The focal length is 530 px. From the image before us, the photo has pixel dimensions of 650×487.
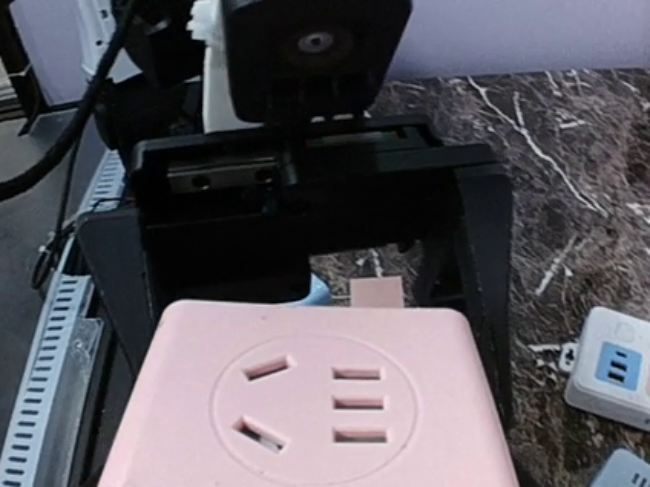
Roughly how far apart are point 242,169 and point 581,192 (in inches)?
17.92

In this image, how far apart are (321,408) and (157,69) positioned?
21.6 cm

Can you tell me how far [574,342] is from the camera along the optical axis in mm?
389

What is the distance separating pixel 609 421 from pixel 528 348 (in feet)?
0.293

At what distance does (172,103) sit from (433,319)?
0.440 metres

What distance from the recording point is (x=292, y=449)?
7.3 centimetres

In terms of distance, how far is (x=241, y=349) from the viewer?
89 mm

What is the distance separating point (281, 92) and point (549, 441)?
33.1 cm

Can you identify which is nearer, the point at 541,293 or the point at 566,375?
the point at 566,375

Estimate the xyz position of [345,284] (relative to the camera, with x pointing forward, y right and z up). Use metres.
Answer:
(0.453, 0.018, -0.035)

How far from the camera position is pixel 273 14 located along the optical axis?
0.089 meters

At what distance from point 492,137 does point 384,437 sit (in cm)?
55.4

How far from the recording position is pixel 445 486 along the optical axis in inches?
2.71

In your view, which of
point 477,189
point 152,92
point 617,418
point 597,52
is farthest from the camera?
point 597,52

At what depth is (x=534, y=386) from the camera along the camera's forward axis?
369 millimetres

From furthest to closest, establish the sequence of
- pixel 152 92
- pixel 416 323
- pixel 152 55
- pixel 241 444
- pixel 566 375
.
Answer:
pixel 152 92 → pixel 566 375 → pixel 152 55 → pixel 416 323 → pixel 241 444

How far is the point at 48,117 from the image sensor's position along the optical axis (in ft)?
2.315

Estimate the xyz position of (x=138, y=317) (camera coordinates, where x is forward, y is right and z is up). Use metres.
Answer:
(0.128, -0.047, -0.020)

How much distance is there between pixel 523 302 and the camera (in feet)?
1.382

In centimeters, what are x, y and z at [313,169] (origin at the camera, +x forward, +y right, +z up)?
(14.7, -0.3, 2.1)

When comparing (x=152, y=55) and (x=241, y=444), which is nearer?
(x=241, y=444)

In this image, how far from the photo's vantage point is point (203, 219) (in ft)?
0.512

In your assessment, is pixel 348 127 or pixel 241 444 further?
pixel 348 127
